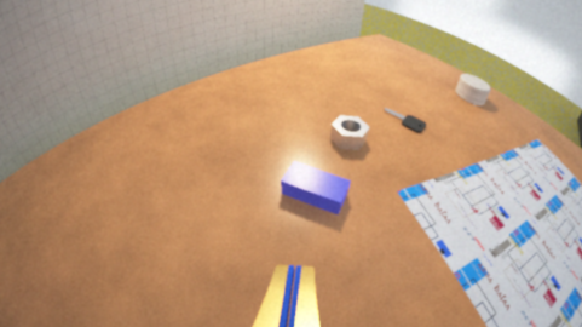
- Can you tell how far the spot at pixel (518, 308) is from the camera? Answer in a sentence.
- The spot at pixel (518, 308) is at a depth of 12.7 centimeters.
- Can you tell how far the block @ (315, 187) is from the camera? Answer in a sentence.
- The block @ (315, 187) is at a depth of 19.7 centimeters.
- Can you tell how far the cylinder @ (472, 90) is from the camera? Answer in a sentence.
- The cylinder @ (472, 90) is at a depth of 32.3 centimeters.
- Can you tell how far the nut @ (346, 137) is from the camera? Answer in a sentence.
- The nut @ (346, 137) is at a depth of 24.1 centimeters.
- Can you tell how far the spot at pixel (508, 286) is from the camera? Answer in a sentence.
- The spot at pixel (508, 286) is at a depth of 14.1 centimeters.
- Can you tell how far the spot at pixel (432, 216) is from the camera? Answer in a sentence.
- The spot at pixel (432, 216) is at a depth of 19.4 centimeters.
